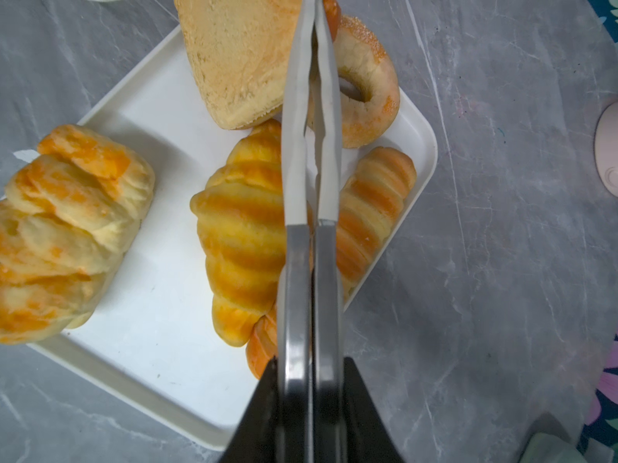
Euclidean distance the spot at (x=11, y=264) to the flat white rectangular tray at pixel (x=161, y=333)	90 millimeters.
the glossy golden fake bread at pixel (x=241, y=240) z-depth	156 millimeters.
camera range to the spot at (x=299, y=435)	71 millimeters.
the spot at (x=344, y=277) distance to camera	194 millimeters.
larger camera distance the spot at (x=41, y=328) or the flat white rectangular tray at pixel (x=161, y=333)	The flat white rectangular tray at pixel (x=161, y=333).
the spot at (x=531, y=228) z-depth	305 millimeters.
